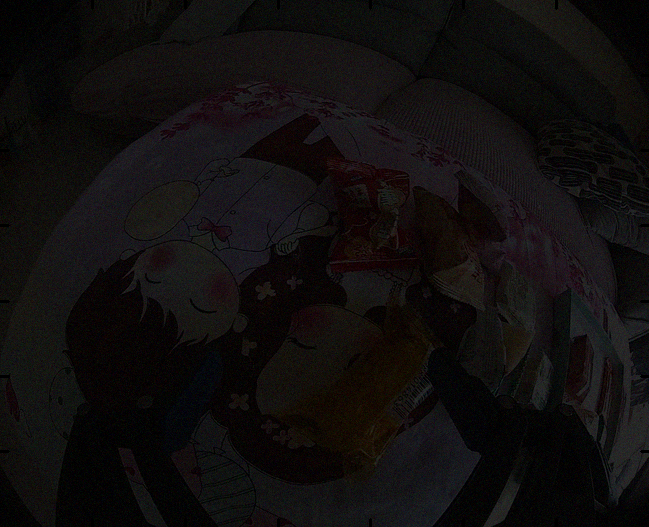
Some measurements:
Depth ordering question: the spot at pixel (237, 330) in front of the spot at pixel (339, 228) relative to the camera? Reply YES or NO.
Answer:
YES
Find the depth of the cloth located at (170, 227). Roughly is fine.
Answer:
159 mm.
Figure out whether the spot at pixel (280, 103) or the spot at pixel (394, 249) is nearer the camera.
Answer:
The spot at pixel (394, 249) is closer.
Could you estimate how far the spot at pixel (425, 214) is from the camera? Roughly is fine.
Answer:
About 191 mm from the camera.
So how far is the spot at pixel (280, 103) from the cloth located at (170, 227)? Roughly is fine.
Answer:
Straight line: 219 mm.
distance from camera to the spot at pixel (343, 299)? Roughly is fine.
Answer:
172 mm or so.
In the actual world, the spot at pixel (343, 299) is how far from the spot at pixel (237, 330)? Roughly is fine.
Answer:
Close to 74 mm.
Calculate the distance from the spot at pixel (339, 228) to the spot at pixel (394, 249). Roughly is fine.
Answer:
That's roughly 46 mm.
